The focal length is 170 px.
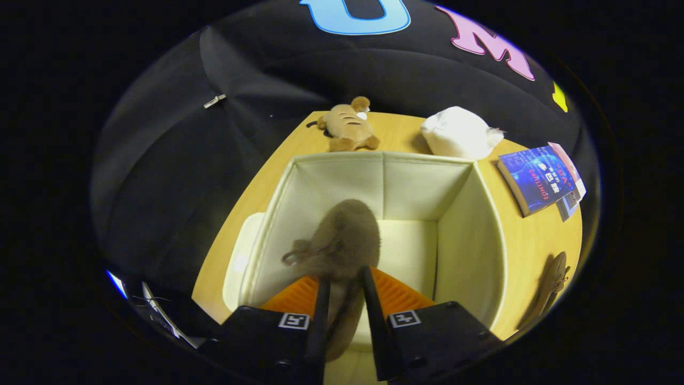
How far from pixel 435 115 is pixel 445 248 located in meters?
0.31

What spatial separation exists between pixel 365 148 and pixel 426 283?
342 millimetres

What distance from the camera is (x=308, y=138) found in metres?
0.50

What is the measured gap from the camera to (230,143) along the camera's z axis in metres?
0.61

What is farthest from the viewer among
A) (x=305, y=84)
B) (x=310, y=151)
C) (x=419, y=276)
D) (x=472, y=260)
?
(x=305, y=84)

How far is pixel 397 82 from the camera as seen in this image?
42.5 cm

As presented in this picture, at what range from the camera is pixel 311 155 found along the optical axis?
16.7 cm

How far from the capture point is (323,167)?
17.9cm

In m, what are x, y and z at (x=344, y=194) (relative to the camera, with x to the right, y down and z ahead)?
(-0.002, -0.007, 0.221)

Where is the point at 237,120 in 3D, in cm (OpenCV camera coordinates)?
(-48.5, -40.2, 59.3)

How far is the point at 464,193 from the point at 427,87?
19.11 inches

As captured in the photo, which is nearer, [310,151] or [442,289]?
[442,289]

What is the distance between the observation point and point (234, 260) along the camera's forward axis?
278 mm

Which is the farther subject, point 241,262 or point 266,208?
point 266,208

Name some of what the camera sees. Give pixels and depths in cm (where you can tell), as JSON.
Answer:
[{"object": "open cream storage box", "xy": [470, 214], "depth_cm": 14.4}, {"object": "wooden table", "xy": [535, 240]}, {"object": "brown suede shoe", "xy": [342, 240]}, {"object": "white bag", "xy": [460, 133], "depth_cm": 25.5}, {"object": "book", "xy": [537, 179]}, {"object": "plush toy", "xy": [347, 128], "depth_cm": 37.2}]

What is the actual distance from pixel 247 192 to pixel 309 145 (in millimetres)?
225

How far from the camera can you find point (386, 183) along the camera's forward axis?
0.634 ft

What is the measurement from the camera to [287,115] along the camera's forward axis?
670 millimetres
